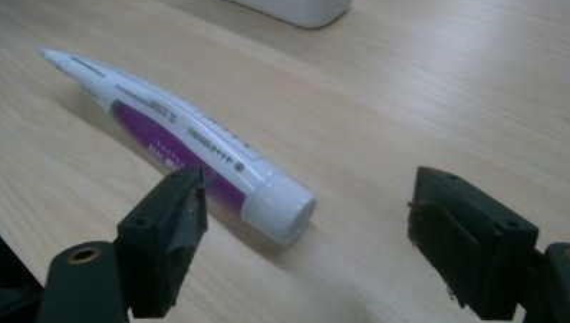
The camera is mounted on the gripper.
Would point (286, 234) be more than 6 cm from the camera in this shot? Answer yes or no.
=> Yes.
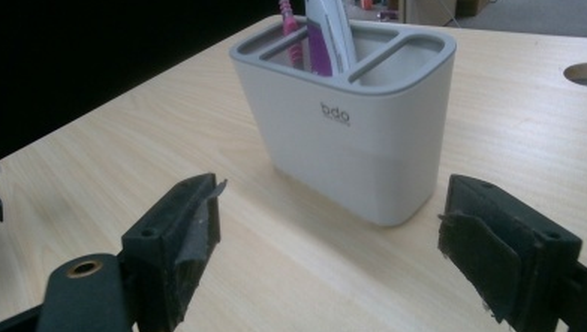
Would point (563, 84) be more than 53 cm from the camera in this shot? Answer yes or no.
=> No.
